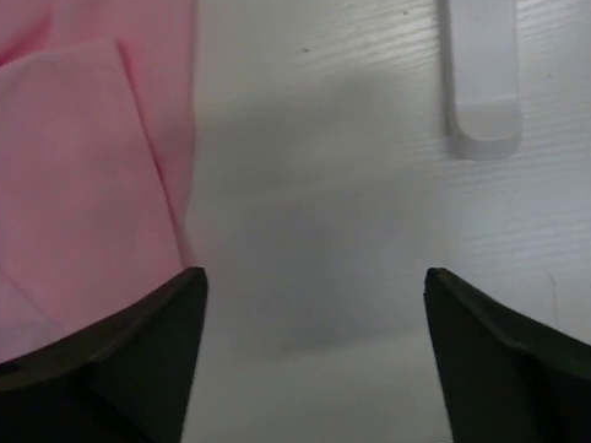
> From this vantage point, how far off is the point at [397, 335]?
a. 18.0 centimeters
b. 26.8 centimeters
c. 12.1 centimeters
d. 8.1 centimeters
b.
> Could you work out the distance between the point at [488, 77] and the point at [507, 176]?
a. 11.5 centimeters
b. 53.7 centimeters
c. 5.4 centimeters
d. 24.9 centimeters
c.
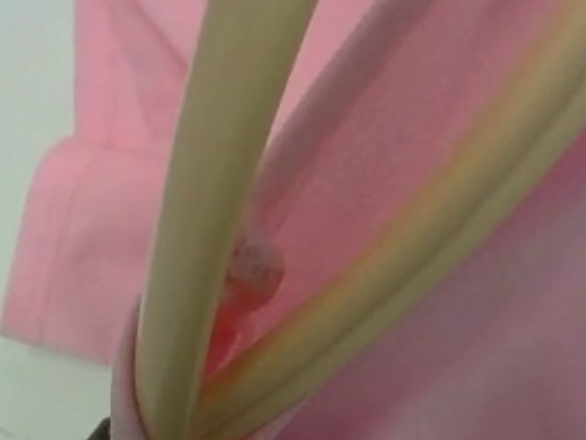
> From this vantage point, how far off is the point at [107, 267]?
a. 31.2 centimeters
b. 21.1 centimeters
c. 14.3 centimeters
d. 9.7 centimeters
a.
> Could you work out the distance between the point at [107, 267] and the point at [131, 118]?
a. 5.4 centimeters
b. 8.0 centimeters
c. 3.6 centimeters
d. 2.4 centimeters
a.
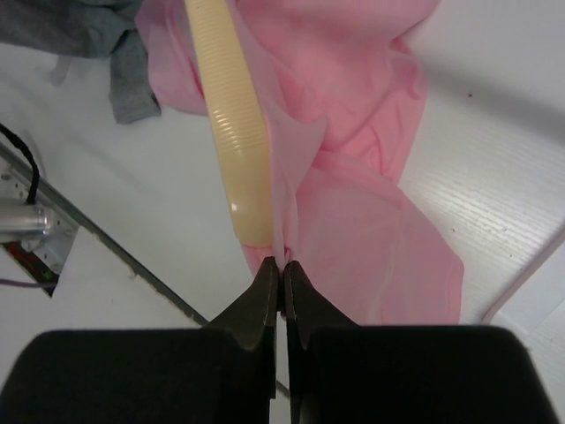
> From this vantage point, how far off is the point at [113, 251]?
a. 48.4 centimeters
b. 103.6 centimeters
a.
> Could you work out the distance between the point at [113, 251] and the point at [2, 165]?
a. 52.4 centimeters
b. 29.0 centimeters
b.
